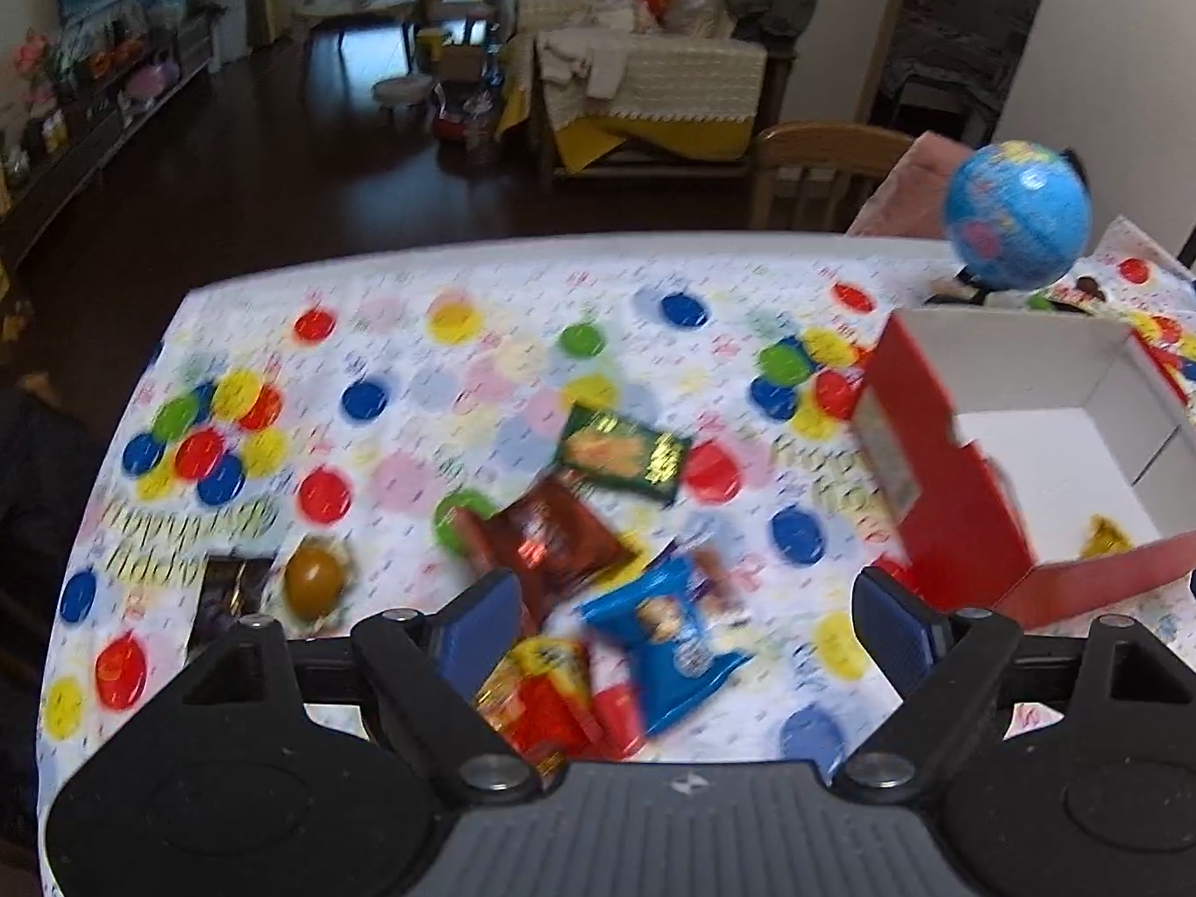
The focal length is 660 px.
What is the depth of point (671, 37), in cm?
182.2
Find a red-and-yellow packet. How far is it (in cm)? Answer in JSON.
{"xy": [542, 700], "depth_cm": 26.9}
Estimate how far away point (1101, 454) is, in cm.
53.1
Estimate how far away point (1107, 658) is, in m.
0.08
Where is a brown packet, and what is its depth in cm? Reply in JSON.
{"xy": [542, 543], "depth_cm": 33.9}
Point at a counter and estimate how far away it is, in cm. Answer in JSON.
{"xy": [518, 294], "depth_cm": 55.8}
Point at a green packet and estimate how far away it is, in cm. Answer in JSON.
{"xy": [622, 451], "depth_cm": 42.8}
